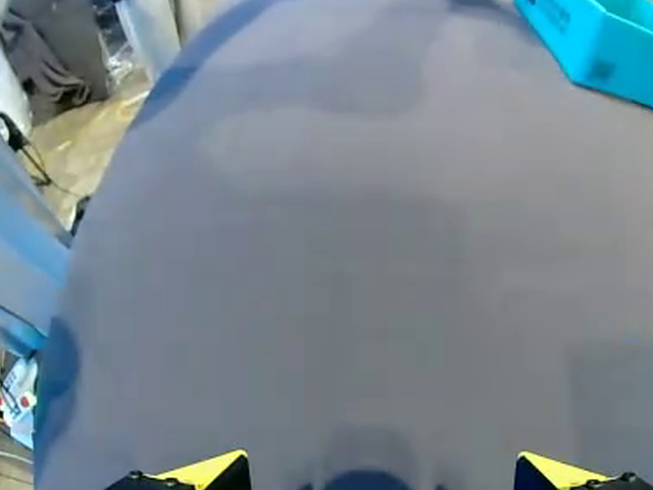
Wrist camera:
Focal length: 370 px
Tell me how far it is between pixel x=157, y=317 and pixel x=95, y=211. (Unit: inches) 7 inches
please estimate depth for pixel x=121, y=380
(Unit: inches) 11 inches
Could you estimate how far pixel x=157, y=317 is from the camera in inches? 12 inches
